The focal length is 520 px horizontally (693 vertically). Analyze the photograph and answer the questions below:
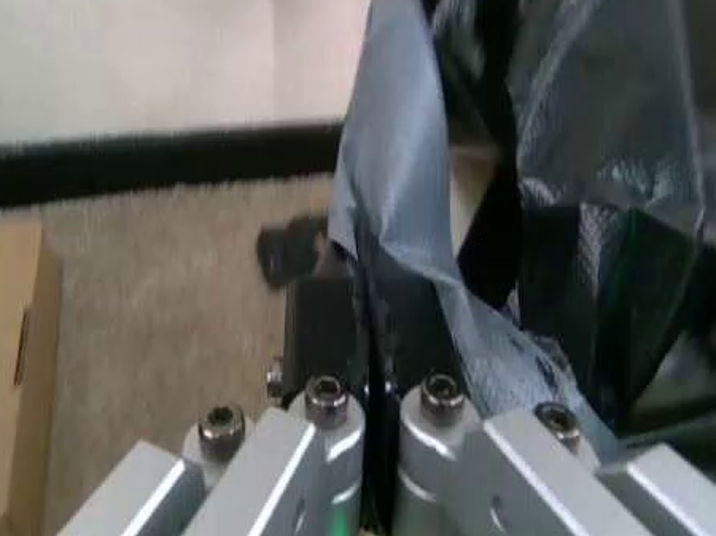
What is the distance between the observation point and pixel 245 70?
1.538ft

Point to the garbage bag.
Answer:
(548, 116)

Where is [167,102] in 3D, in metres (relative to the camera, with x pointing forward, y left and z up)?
(0.461, 0.176, 0.115)

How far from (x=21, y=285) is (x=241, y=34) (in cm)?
23.8

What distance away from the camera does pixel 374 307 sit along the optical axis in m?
0.116

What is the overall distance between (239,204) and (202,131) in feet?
0.215

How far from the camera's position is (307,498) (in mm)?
79

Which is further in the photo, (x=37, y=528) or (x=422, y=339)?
(x=37, y=528)

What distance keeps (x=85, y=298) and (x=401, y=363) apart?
1.330ft

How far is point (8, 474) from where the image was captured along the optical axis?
28.6cm

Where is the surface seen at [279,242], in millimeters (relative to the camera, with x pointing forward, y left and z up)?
(500, 77, 19)

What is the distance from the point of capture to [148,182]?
493 millimetres

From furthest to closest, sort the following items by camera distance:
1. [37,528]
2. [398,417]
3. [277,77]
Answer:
[277,77]
[37,528]
[398,417]

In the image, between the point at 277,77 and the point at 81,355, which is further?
the point at 277,77

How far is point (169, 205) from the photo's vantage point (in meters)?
0.496

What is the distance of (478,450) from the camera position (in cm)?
8.2

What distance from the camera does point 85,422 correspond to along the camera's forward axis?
0.370 metres

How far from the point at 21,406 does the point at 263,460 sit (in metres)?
0.317
